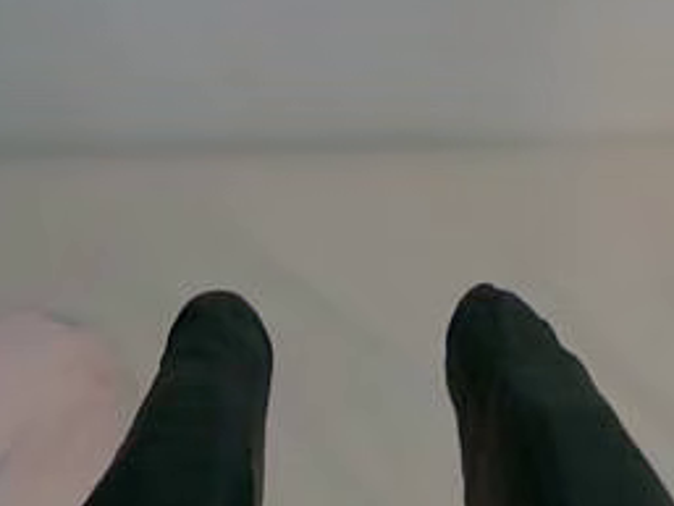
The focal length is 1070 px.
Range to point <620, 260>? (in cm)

98.0 centimetres

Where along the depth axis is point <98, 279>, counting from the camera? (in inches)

32.5 inches

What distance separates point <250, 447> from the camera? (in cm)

8.4 centimetres

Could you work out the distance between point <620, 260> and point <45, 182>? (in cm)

51.6 centimetres

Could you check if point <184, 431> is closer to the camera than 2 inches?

No

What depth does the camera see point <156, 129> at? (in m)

0.988 metres

